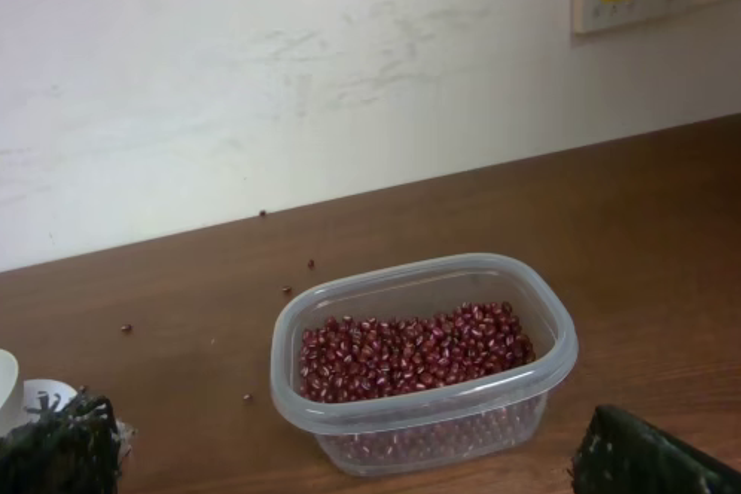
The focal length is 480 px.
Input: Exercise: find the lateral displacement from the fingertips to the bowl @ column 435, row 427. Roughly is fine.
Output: right: 4 centimeters
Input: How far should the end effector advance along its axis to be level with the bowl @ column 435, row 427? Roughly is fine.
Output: 11 centimeters
